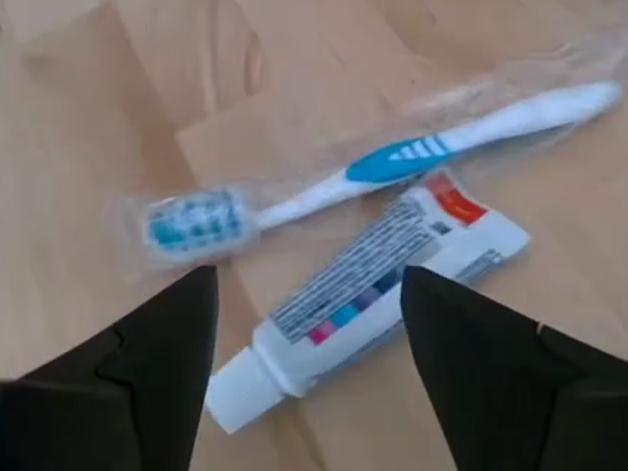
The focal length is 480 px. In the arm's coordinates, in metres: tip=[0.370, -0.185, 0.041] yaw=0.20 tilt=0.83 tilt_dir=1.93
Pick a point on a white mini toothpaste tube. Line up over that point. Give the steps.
White mini toothpaste tube: at (373, 297)
Spot straight below the gripper: (322, 318)
Error right in the image ≈ 0.014 m
Error up in the image ≈ 0.005 m
Image right, in the arm's axes = (cos(yaw), sin(yaw)) = (cos(0.20), sin(0.20)) = (0.980, 0.199)
Image up, in the arm's axes = (-sin(yaw), cos(yaw)) = (-0.199, 0.980)
Move = error right × image right + error up × image up = 0.014 × (0.980, 0.199) + 0.005 × (-0.199, 0.980) = (0.013, 0.008) m
Goal = tip + move = (0.370, -0.185) + (0.013, 0.008) = (0.383, -0.177) m
Distance to move = √(0.013² + 0.008²) = 0.015 m
Lined up already (within 0.02 m)? 0.015 < 0.02, so yes
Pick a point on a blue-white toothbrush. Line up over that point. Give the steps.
Blue-white toothbrush: at (385, 167)
Spot straight below the gripper: (322, 318)
Error right in the image ≈ 0.022 m
Error up in the image ≈ 0.049 m
Image right, in the arm's axes = (cos(yaw), sin(yaw)) = (cos(0.20), sin(0.20)) = (0.980, 0.199)
Image up, in the arm's axes = (-sin(yaw), cos(yaw)) = (-0.199, 0.980)
Move = error right × image right + error up × image up = 0.022 × (0.980, 0.199) + 0.049 × (-0.199, 0.980) = (0.012, 0.052) m
Goal = tip + move = (0.370, -0.185) + (0.012, 0.052) = (0.382, -0.133) m
Distance to move = √(0.012² + 0.052²) = 0.053 m
Lined up already (within 0.02 m)? 0.053 ≥ 0.02, so no
